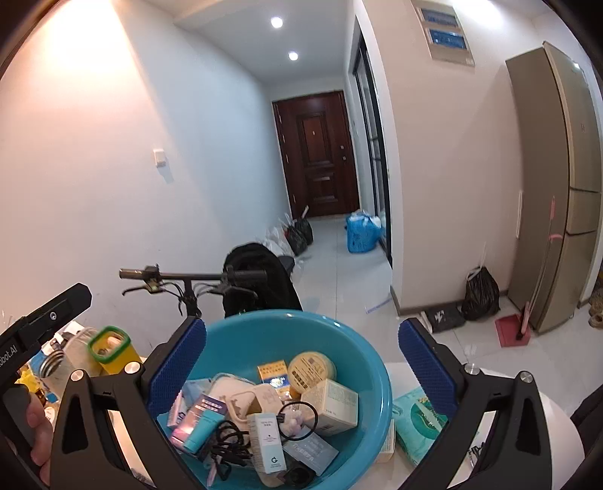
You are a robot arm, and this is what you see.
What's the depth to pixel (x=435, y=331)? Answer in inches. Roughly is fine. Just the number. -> 48
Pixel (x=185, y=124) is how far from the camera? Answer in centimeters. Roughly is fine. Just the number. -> 124
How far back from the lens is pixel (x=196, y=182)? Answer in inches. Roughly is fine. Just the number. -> 55
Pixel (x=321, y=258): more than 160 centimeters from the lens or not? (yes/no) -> Yes
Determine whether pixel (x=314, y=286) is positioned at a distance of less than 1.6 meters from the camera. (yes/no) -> No
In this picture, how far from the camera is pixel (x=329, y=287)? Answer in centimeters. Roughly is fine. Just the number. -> 202
